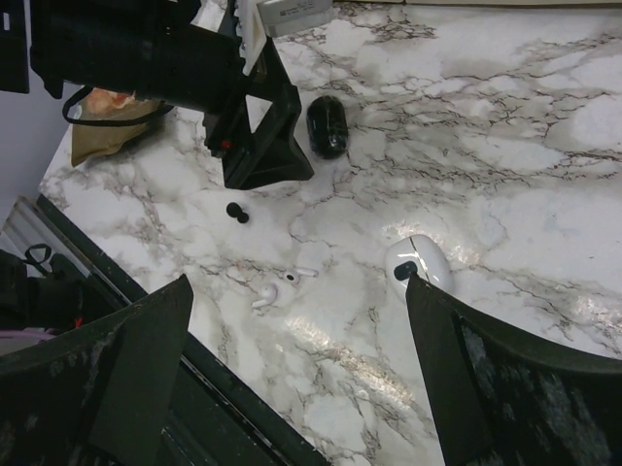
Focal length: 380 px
[request] Estimate depth: the white charging case @ (418, 260).
[reply] 11.5 in
[request] Estimate depth: the surface at (549, 211).
[reply] 11.0 in
[request] Estimate depth: the surface at (476, 319).
[reply] 3.8 in
[request] Estimate depth: the surface at (171, 122).
[reply] 20.2 in
